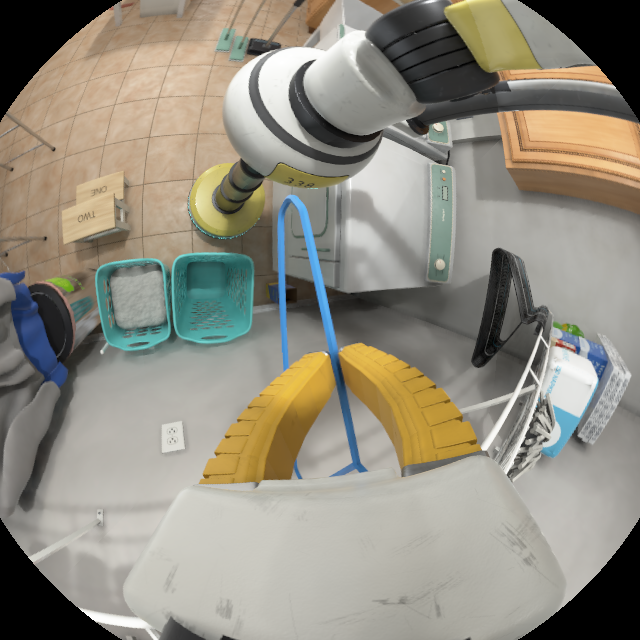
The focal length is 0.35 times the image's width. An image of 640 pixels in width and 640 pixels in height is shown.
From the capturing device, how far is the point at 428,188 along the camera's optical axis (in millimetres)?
930

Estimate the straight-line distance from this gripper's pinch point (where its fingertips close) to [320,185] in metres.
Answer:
0.357

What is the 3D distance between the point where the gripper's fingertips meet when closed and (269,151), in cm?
33.3

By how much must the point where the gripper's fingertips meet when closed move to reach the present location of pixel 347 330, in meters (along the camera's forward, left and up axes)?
(1.087, -0.140, -0.024)

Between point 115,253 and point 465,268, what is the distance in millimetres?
2153

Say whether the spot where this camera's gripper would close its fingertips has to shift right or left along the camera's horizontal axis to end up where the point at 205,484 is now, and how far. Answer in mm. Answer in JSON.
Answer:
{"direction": "left", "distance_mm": 49}

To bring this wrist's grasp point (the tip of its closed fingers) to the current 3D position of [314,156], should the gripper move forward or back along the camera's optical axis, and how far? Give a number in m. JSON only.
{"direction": "forward", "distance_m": 0.130}

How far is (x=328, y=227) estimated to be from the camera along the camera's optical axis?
0.891m

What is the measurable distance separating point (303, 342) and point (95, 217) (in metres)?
1.271

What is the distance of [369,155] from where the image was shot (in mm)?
343

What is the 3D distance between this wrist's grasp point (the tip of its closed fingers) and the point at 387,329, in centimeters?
117.0

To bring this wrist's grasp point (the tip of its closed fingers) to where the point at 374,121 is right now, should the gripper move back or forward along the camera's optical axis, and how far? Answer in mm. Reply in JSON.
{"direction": "forward", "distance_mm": 47}

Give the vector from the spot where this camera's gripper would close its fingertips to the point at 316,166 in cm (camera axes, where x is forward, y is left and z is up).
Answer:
(15.1, 1.8, 28.8)

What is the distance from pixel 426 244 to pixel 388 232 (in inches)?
11.26

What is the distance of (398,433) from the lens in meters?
0.070

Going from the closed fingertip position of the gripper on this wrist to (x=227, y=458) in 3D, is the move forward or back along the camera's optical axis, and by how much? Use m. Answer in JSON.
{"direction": "back", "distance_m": 0.097}

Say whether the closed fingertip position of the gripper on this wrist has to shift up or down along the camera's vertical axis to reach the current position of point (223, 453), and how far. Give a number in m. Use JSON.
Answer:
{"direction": "down", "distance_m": 0.017}

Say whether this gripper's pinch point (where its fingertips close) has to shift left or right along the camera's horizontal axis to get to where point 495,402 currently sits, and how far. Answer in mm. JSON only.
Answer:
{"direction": "right", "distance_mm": 327}

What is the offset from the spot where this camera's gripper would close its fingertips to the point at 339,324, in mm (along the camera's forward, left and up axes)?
(1176, -103, 7)

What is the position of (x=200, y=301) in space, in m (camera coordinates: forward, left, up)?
(1.356, 0.791, 0.122)
